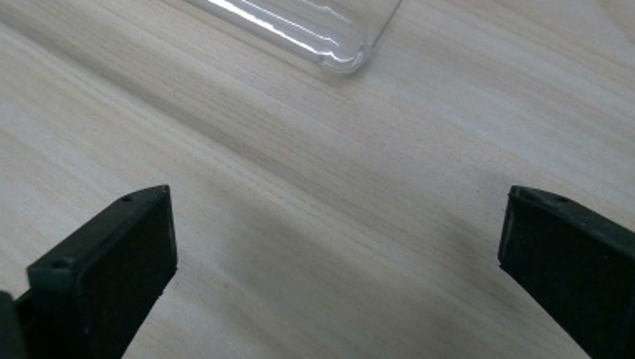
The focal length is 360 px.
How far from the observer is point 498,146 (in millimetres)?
121

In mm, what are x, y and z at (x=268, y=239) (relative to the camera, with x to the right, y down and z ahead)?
(-16, 20, 120)

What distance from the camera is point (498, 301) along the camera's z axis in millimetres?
112

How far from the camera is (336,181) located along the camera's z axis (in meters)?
0.122

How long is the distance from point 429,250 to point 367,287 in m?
0.023

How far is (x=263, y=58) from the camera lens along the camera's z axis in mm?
132

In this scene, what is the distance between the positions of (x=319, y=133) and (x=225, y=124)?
0.034 m

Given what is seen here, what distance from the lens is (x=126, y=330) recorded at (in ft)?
0.225

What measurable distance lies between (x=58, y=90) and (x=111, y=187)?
47mm

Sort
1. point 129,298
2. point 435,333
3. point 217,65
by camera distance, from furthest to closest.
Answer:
point 217,65
point 435,333
point 129,298

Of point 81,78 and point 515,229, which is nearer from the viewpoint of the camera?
point 515,229

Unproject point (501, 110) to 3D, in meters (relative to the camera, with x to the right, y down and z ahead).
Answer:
(0.062, -0.024, 0.123)

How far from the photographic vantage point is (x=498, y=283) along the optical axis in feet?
0.371

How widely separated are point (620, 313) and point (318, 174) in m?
0.083

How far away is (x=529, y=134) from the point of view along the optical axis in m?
0.121

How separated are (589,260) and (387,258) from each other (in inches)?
2.22

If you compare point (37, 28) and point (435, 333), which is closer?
point (435, 333)

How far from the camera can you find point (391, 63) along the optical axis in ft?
0.423

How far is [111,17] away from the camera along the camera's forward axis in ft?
0.459

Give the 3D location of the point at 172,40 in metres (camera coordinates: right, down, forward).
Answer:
(-0.056, -0.054, 0.136)

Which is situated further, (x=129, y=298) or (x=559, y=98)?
(x=559, y=98)

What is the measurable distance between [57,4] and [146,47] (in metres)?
0.047

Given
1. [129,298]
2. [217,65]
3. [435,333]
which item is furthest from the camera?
[217,65]
